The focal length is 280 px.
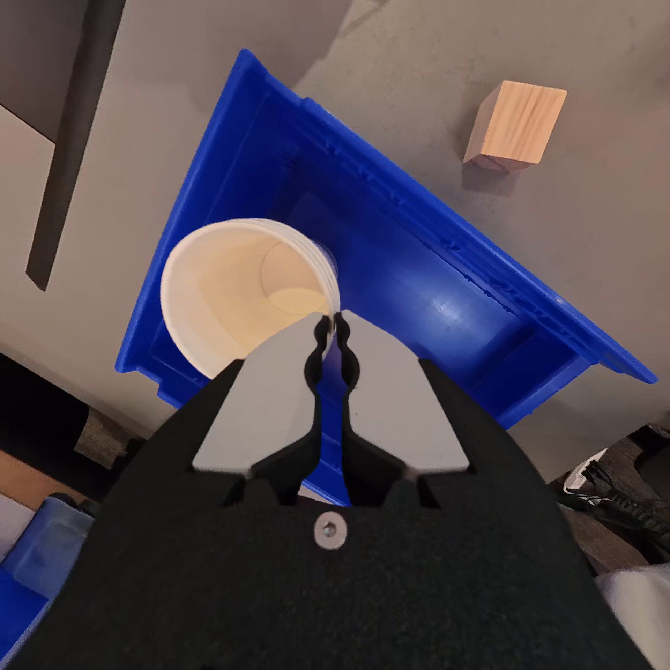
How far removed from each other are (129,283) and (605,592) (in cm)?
63.8

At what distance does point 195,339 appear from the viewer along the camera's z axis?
0.508 ft

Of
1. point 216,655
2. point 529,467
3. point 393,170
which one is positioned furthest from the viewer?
point 393,170

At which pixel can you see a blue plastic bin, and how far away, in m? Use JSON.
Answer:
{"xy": [399, 275], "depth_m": 0.256}

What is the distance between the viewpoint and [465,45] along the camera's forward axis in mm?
193

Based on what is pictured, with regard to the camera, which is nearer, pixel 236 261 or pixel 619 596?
pixel 236 261

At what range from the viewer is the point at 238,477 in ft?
0.201

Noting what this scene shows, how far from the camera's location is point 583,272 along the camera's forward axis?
237 millimetres

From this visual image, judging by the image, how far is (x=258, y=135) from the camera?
0.170 metres

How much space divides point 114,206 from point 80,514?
11.20 inches

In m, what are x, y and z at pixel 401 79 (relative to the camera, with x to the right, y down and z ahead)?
(0.048, -0.186, 0.204)

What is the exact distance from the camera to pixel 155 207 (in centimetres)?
25.9

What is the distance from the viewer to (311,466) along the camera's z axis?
76mm

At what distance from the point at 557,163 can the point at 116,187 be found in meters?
0.370

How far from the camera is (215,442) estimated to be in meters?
0.068

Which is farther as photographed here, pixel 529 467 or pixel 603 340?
pixel 603 340

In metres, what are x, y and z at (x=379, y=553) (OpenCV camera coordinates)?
(0.007, 0.036, 0.046)

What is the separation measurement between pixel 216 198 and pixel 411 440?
0.181m
